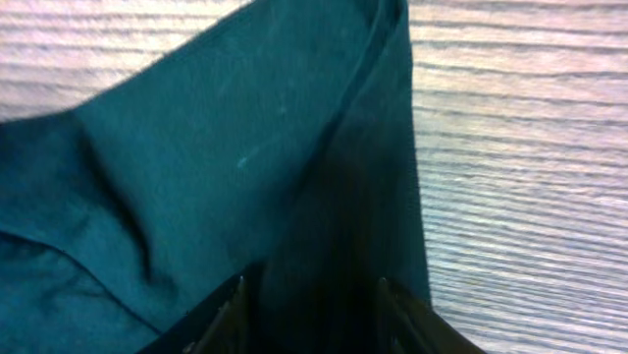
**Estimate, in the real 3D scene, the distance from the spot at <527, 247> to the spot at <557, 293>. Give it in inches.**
About 0.7 inches

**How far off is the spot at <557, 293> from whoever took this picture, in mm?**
About 109 millimeters

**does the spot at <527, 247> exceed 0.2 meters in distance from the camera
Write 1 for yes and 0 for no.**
0

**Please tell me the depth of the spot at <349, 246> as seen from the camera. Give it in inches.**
About 4.2 inches

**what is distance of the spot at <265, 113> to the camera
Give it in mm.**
About 116 millimeters

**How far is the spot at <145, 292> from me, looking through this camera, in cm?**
About 10.1 centimeters

